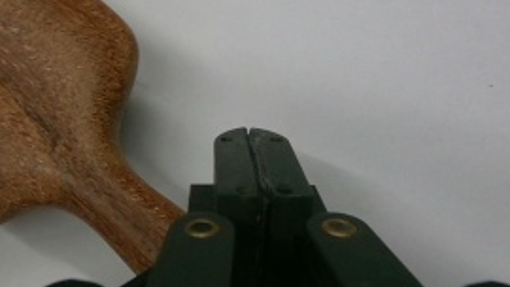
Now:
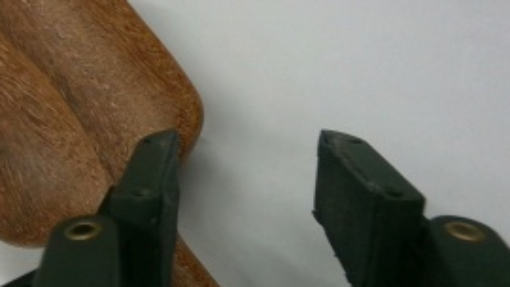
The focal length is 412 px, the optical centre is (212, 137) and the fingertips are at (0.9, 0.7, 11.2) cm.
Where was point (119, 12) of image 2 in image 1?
out of view
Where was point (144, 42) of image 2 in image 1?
out of view
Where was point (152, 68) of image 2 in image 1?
[65, 2]
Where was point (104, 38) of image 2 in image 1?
out of view
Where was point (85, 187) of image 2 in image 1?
[16, 147]
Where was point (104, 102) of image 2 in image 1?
[16, 47]
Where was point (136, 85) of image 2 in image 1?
[51, 22]
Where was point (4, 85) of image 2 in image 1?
out of view
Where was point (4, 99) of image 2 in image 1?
out of view
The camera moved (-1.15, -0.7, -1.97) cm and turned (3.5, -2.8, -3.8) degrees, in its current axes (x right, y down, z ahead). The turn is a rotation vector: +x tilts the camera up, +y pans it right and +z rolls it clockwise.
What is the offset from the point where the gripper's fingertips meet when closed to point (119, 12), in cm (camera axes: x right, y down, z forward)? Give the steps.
Same point in image 1: out of view, so can't triangulate
Depth by eye ≈ 15.7 cm
Right of the camera = (x - centre x) · depth / focal length = (119 - 212) · 15.7 / 412 = -3.5 cm
Down from the camera = (y - centre y) · depth / focal length = (12 - 137) · 15.7 / 412 = -4.8 cm
Offset = (right, down, depth) - fingertips = (-3.5, -4.8, 15.7) - (0.9, 0.7, 11.2) = (-4.4, -5.5, 4.5) cm
Would closing now pinch that exact spot? no
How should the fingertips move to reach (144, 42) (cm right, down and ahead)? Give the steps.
Same point in image 1: out of view, so can't triangulate
Depth by eye ≈ 15.1 cm
Right of the camera = (x - centre x) · depth / focal length = (144 - 212) · 15.1 / 412 = -2.5 cm
Down from the camera = (y - centre y) · depth / focal length = (42 - 137) · 15.1 / 412 = -3.5 cm
Offset = (right, down, depth) - fingertips = (-2.5, -3.5, 15.1) - (0.9, 0.7, 11.2) = (-3.4, -4.2, 3.9) cm
Would closing now pinch that exact spot? no
